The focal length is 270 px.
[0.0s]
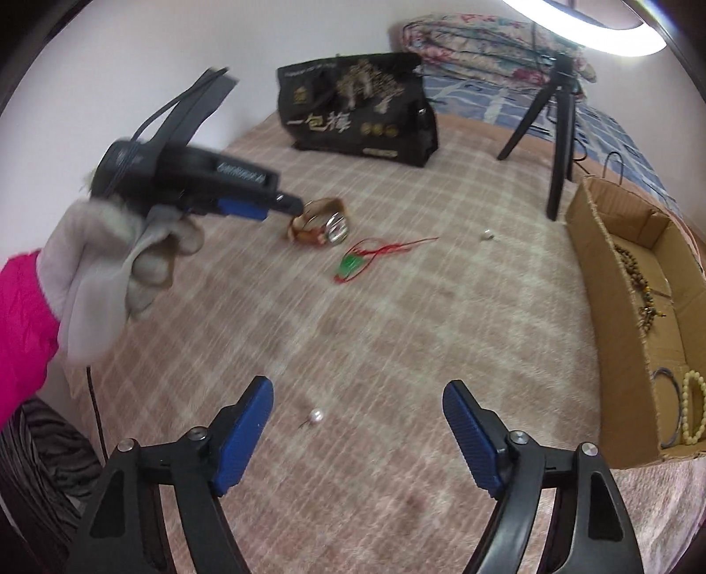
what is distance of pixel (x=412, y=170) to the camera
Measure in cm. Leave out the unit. 30.0
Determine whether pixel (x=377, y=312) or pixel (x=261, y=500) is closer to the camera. pixel (x=261, y=500)
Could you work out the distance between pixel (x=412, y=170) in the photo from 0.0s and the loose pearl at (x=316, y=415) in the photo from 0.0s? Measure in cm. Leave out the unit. 29.1
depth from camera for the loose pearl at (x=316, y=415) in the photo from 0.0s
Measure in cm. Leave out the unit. 16.2
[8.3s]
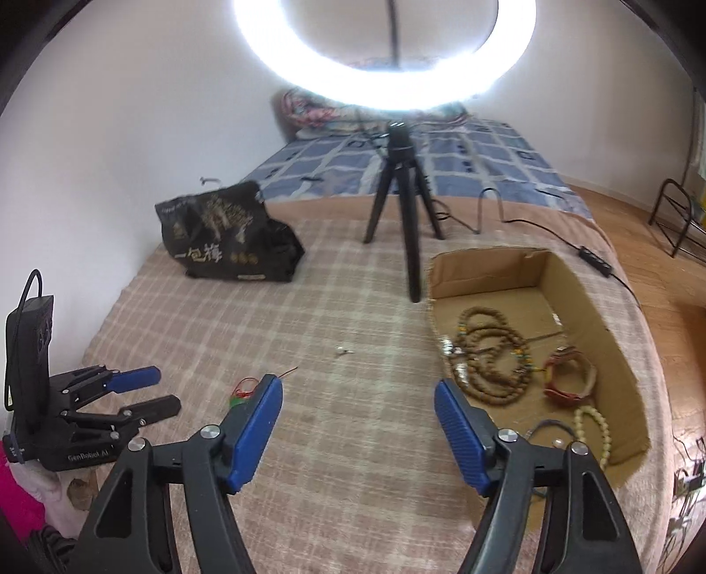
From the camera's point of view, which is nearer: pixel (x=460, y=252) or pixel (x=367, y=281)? pixel (x=460, y=252)
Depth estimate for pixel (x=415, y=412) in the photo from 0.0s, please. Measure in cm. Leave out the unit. 15.5
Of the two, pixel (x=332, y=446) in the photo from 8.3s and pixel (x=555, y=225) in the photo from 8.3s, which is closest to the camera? pixel (x=332, y=446) in the photo from 8.3s
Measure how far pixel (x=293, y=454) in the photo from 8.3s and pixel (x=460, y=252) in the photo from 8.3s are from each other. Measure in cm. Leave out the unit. 25.8
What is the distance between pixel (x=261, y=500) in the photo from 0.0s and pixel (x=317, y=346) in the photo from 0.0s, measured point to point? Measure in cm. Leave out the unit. 11.8
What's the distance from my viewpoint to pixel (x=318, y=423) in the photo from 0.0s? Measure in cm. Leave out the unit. 16.1
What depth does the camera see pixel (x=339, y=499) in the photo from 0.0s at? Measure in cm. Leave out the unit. 13.3
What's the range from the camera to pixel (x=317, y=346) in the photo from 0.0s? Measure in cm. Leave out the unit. 19.1
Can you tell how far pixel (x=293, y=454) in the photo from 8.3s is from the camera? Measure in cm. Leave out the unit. 21.7
